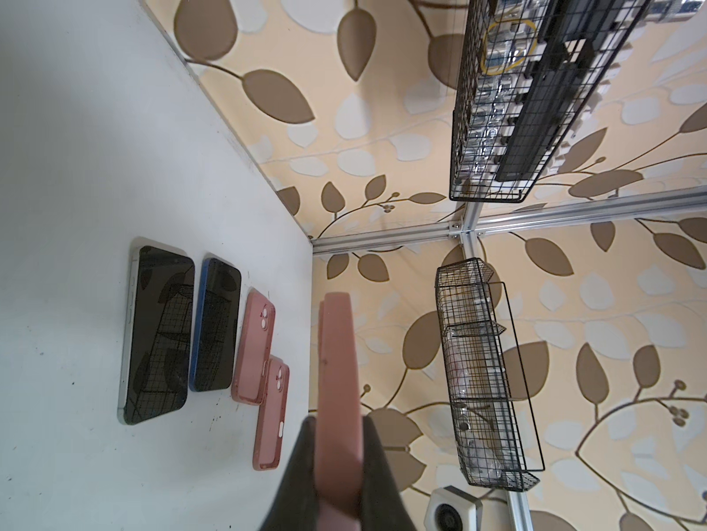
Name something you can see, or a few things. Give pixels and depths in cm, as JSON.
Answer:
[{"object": "case", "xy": [337, 359], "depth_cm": 8.4}]

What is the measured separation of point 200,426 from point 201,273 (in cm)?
16.2

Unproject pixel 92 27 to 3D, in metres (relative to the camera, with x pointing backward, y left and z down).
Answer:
(-0.245, 0.227, -0.194)

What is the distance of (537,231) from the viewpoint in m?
0.76

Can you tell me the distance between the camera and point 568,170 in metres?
0.63

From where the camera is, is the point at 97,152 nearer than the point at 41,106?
No

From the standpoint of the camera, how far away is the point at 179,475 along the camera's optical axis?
289 mm

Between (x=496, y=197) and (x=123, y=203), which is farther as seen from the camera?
(x=496, y=197)

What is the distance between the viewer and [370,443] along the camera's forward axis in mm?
79

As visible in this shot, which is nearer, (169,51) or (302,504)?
(302,504)

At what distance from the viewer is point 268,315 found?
0.50 m

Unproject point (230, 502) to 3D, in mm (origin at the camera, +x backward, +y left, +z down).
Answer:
(-362, 154, 277)

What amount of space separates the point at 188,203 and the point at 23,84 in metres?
0.16

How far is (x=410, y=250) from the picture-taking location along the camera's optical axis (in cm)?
81.7

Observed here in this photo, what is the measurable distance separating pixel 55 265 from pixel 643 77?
0.72 metres

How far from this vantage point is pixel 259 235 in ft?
1.66

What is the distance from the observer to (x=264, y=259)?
0.52m

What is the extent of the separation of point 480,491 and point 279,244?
606 mm
